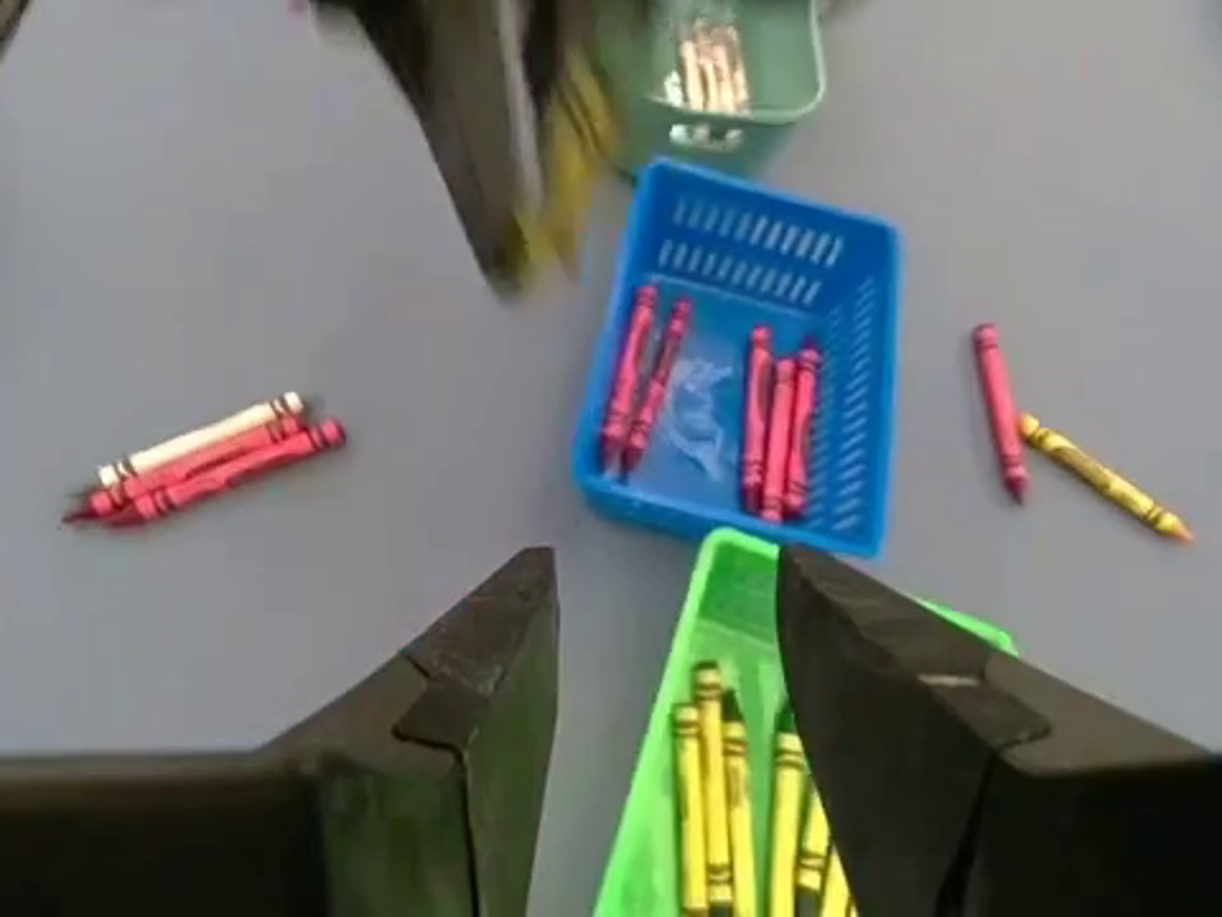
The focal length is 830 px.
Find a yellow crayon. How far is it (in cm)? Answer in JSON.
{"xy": [1052, 444], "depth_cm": 37.6}
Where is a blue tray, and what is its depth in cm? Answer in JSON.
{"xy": [780, 263], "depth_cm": 36.8}
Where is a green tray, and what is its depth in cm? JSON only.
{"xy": [729, 612], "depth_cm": 31.5}
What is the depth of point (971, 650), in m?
0.07
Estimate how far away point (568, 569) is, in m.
0.33
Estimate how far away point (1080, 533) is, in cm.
36.7
